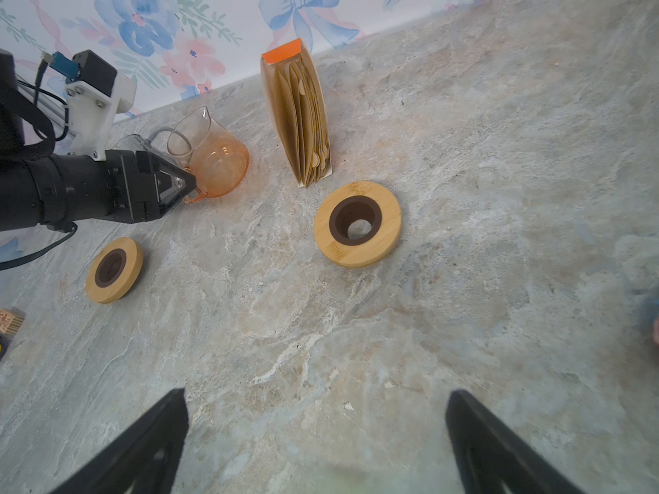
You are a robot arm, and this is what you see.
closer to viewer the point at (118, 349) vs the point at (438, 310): The point at (438, 310).
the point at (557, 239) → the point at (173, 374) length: 0.440 meters.
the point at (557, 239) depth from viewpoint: 0.267 meters.
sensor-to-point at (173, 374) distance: 0.335 meters.
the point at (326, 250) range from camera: 0.309 meters.
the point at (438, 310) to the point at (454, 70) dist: 0.318 meters.
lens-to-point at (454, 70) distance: 0.391 meters.
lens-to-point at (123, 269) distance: 0.402 meters.
